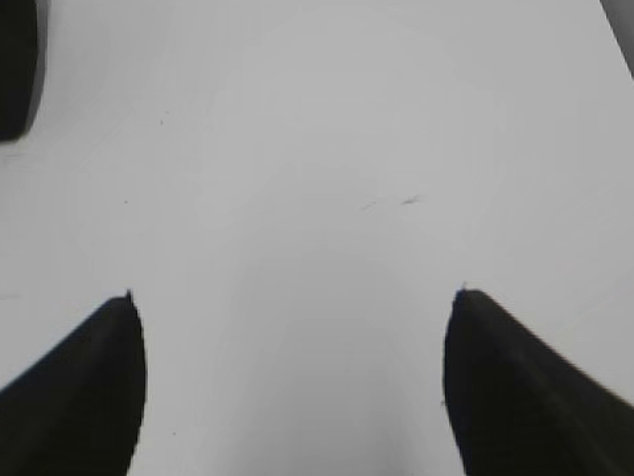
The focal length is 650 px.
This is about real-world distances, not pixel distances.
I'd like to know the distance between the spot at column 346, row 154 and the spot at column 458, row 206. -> ~7.7 cm
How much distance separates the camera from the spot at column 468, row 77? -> ~44.8 cm
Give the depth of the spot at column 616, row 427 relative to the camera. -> ~7.8 cm
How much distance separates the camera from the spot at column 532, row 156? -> ~41.4 cm
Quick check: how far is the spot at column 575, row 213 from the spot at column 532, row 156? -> ~4.6 cm
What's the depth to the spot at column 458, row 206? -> ~39.0 cm
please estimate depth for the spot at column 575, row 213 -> ~39.2 cm
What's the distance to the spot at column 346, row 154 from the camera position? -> ~40.8 cm
